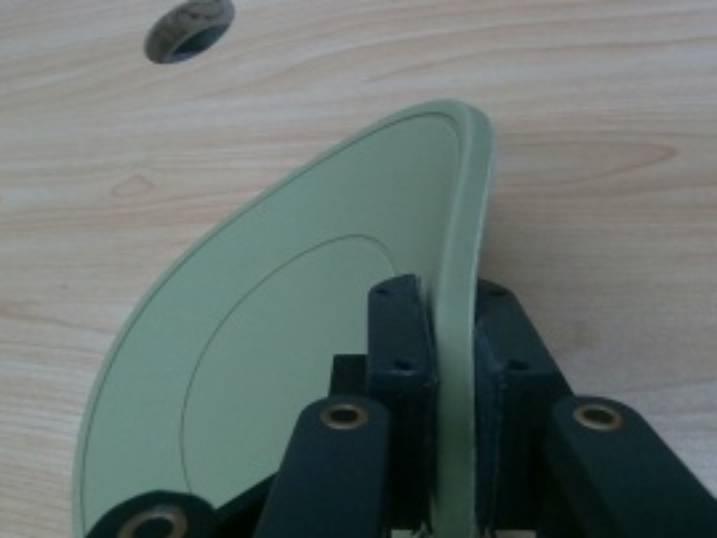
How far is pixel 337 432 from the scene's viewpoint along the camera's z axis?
68mm

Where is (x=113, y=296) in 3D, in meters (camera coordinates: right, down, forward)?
(-0.088, 0.010, 0.213)

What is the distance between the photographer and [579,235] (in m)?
0.17

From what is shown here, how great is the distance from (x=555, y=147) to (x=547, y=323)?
63mm

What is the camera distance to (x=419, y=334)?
0.09m

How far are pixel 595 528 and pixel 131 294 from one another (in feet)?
0.62

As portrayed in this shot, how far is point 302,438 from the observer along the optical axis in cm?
6.7

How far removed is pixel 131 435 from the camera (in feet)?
0.60

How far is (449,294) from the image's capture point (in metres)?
0.09

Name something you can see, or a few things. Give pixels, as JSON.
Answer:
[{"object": "green plate", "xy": [275, 368]}]

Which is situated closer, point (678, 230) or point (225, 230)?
point (678, 230)

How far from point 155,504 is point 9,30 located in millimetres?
380

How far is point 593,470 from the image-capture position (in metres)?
0.06

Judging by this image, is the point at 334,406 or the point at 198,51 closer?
the point at 334,406

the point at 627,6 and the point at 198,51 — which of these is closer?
the point at 627,6

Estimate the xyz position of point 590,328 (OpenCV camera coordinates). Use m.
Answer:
(0.062, 0.016, 0.152)

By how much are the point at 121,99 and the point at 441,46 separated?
0.15 m

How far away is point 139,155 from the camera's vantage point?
250mm
